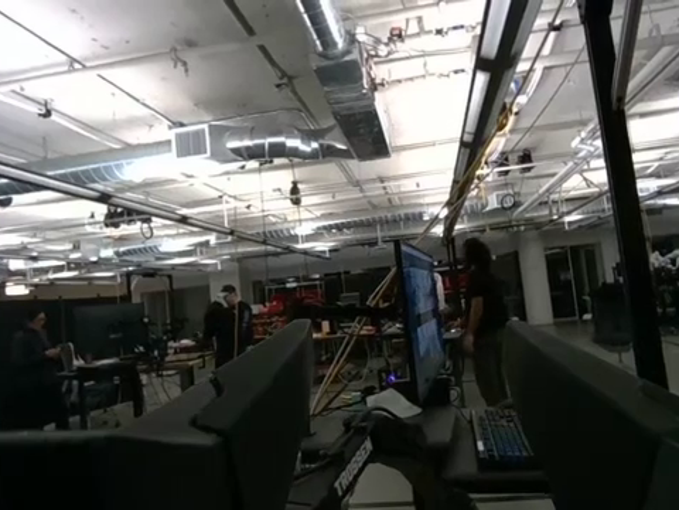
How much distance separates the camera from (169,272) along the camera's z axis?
5445 millimetres

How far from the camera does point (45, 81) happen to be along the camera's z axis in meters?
3.166

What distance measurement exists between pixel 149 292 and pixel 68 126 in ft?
7.299

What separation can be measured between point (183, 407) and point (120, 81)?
372.7cm

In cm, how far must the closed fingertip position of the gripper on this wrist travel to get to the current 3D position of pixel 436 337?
137.2

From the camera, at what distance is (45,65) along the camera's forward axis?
3023mm

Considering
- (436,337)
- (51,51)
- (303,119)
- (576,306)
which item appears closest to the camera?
(436,337)

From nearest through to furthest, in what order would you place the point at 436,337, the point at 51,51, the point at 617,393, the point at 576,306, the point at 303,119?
the point at 617,393 → the point at 436,337 → the point at 51,51 → the point at 303,119 → the point at 576,306

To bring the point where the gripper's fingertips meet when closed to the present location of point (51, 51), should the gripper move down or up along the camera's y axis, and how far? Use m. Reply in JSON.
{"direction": "up", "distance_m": 1.260}

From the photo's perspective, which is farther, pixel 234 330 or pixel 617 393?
pixel 234 330

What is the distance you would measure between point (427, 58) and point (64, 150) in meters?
3.127

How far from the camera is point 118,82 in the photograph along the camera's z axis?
3.272m

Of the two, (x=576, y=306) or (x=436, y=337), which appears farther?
(x=576, y=306)

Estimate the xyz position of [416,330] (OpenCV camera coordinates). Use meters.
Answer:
(0.204, 0.199, 1.194)

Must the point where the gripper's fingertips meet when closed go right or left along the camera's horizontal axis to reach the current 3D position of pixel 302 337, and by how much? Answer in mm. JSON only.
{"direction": "left", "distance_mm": 25}

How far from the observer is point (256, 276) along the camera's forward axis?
5.507 m

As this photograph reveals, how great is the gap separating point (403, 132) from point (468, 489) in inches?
135.13

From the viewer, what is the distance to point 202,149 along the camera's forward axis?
11.766 feet

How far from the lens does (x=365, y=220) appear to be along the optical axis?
5661 millimetres

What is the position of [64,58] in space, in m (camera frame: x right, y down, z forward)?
(-1.725, -1.232, 2.981)

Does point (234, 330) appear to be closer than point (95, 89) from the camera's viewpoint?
No

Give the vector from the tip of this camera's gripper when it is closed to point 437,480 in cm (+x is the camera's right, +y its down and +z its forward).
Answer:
(13.7, 33.1, 59.1)

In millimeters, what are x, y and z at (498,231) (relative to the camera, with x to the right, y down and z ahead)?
(1943, -284, 5478)

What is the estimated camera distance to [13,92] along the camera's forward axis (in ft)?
10.599

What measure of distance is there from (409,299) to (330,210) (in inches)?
178.73

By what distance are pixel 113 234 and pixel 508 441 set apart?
524.6cm

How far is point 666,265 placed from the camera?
5.191 metres
